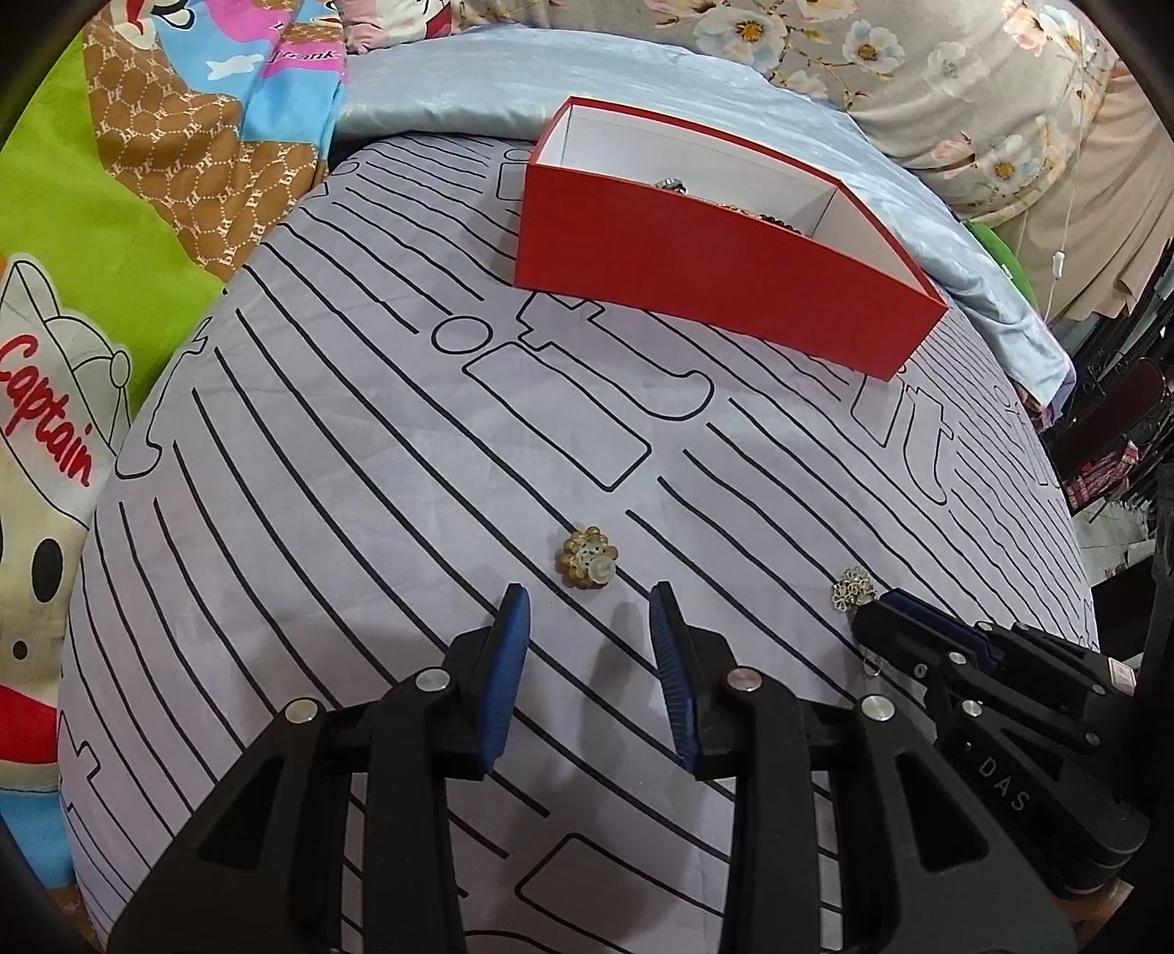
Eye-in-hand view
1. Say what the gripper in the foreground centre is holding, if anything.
The gripper in the foreground centre is not holding anything.
2. Let me know whether the small round gold flower brooch located at (x=585, y=567) exceeds 4 cm in width. Answer yes or no.
no
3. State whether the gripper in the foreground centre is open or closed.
It is open.
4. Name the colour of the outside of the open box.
The outside of the box is red.
